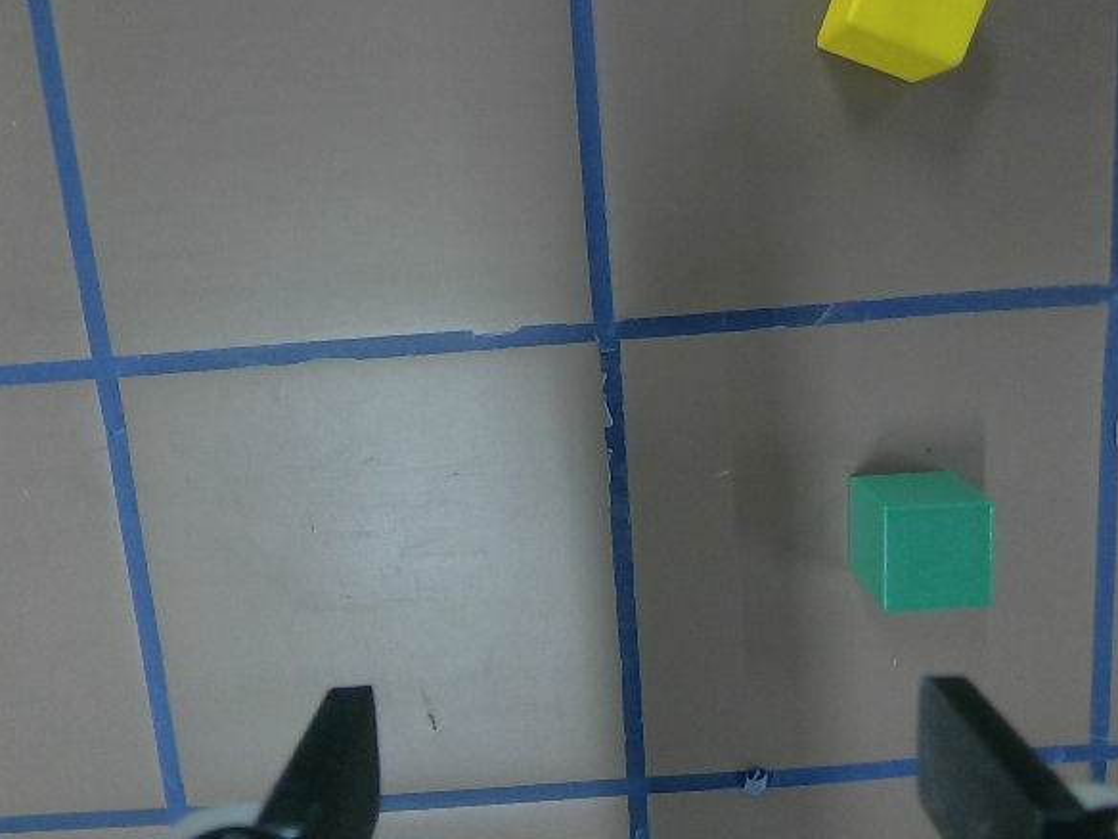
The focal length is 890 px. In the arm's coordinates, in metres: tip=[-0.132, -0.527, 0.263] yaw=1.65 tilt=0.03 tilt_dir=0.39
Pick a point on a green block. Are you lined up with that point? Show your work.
Green block: at (921, 527)
Where the gripper would land: (597, 425)
Offset right in the image ≈ 0.137 m
Offset up in the image ≈ -0.038 m
Image right, in the arm's axes = (cos(yaw), sin(yaw)) = (cos(1.65), sin(1.65)) = (-0.079, 0.997)
Image up, in the arm's axes = (-sin(yaw), cos(yaw)) = (-0.997, -0.079)
Move = offset right × image right + offset up × image up = 0.137 × (-0.079, 0.997) + (-0.038) × (-0.997, -0.079) = (0.027, 0.140) m
Target = tip + move = (-0.132, -0.527) + (0.027, 0.140) = (-0.105, -0.387) m
Length of the move = √(0.027² + 0.140²) = 0.143 m
Lined up (within 0.02 m)? 0.143 ≥ 0.02, so no
